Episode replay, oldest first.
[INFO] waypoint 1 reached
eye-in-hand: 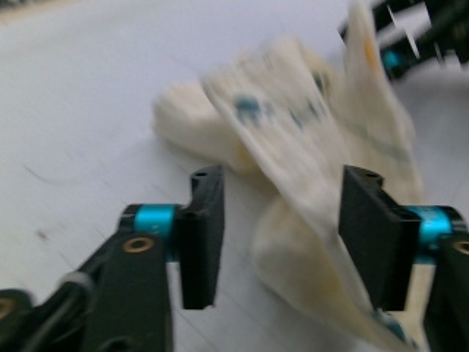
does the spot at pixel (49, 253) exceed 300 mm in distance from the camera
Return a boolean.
false

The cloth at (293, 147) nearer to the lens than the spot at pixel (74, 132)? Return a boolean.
true

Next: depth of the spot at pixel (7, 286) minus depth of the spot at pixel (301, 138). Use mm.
From the camera, the spot at pixel (7, 286) is more distant than the spot at pixel (301, 138) by 29 mm.

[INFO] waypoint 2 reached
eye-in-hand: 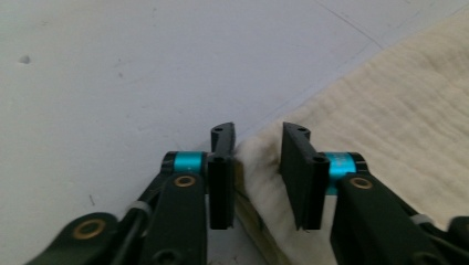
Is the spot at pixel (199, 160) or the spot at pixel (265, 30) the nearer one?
When the spot at pixel (199, 160) and the spot at pixel (265, 30) are compared by distance to the camera, the closer is the spot at pixel (199, 160).

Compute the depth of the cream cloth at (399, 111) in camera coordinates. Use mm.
The cream cloth at (399, 111) is at a depth of 108 mm.

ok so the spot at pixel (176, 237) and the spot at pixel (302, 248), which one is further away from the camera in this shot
Of the spot at pixel (176, 237) and the spot at pixel (302, 248), the one sitting further away is the spot at pixel (302, 248).

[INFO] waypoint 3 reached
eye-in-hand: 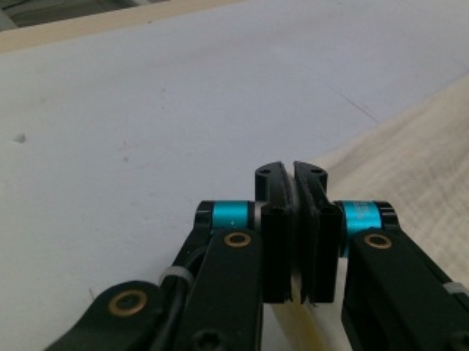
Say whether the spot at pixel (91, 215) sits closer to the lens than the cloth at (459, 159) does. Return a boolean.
true

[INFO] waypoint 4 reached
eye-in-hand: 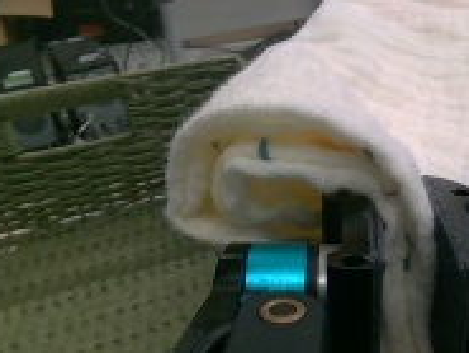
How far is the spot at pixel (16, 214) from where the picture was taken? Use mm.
The picture puts the spot at pixel (16, 214) at a depth of 458 mm.

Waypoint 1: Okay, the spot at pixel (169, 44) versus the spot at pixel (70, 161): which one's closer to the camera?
Between the spot at pixel (70, 161) and the spot at pixel (169, 44), the nearer to the camera turns out to be the spot at pixel (70, 161).

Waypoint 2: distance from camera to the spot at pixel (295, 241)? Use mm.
The depth of the spot at pixel (295, 241) is 80 mm.

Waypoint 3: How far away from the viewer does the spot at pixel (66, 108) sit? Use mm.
By my estimate, the spot at pixel (66, 108) is 195 mm from the camera.

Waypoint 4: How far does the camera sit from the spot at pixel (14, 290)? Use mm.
Looking through the camera, the spot at pixel (14, 290) is about 415 mm away.

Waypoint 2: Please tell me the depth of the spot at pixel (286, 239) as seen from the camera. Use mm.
The distance from the camera to the spot at pixel (286, 239) is 80 mm.

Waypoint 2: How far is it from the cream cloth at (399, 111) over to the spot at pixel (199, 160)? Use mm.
The segment joining the cream cloth at (399, 111) and the spot at pixel (199, 160) has a length of 93 mm.

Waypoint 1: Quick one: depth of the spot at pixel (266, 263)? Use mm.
The distance from the camera to the spot at pixel (266, 263) is 145 mm.

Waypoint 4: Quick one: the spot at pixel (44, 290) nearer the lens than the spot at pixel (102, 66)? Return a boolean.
true

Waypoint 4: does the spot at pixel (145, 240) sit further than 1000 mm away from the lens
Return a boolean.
false

